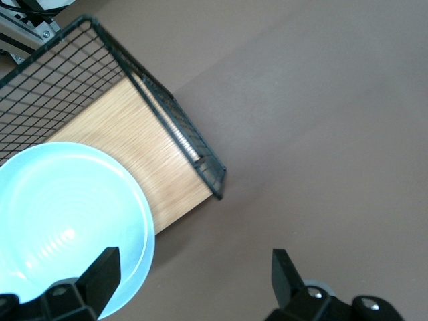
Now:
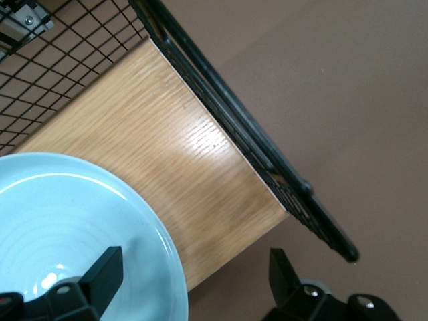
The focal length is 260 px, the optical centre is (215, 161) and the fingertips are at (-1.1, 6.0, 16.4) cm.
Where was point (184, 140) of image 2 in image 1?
[156, 137]
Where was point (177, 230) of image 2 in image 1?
[151, 194]
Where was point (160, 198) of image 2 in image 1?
[141, 173]
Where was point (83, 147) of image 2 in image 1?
[91, 139]
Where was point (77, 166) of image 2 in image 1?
[88, 151]
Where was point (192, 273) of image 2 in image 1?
[160, 222]
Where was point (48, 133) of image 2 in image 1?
[68, 129]
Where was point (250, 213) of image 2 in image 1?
[196, 185]
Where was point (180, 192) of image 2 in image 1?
[153, 170]
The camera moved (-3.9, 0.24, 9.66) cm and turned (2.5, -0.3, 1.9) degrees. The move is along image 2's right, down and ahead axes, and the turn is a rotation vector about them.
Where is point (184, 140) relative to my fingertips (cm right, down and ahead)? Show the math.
Match in image 1: (156, 137)
Lens distortion: small
Without the rotation = (156, 137) rotated by (-2.5, 0.3, -1.9) degrees = (157, 150)
Parallax in x = 157 − 184 = -27 px
Pixels from centre = 157 − 215 = -58 px
Depth = (focal length × move right − pixels from centre × move ahead) ÷ parallax = (260 × (-3.9) − (-58) × 9.66) ÷ (-27) = (-1014 − (-560.28)) ÷ (-27) = -453.72 ÷ (-27) = 16.8 cm
Right of the camera = (x − centre x) × depth ÷ focal length = (184 − 215) × 16.8 ÷ 260 = -2.0 cm
Down from the camera = (y − centre y) × depth ÷ focal length = (140 − 161) × 16.8 ÷ 260 = -1.4 cm
From the fingertips = (right, down, depth) − fingertips = (-2.0, -1.4, 16.8) − (-1.1, 6.0, 16.4) = (-0.9, -7.4, 0.4) cm
Would the fingertips close on that exact spot? no
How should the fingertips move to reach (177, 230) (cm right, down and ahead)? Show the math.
Match in image 1: (151, 194)
Lens distortion: small
Without the rotation = (151, 194) rotated by (-2.5, 0.3, -1.9) degrees = (153, 208)
Parallax in x = 153 − 177 = -24 px
Pixels from centre = 153 − 215 = -62 px
Depth = (focal length × move right − pixels from centre × move ahead) ÷ parallax = (260 × (-3.9) − (-62) × 9.66) ÷ (-24) = (-1014 − (-598.92)) ÷ (-24) = -415.08 ÷ (-24) = 17.3 cm
Right of the camera = (x − centre x) × depth ÷ focal length = (177 − 215) × 17.3 ÷ 260 = -2.5 cm
Down from the camera = (y − centre y) × depth ÷ focal length = (230 − 161) × 17.3 ÷ 260 = 4.6 cm
From the fingertips = (right, down, depth) − fingertips = (-2.5, 4.6, 17.3) − (-1.1, 6.0, 16.4) = (-1.4, -1.4, 0.9) cm
Would the fingertips close on that exact spot? maybe
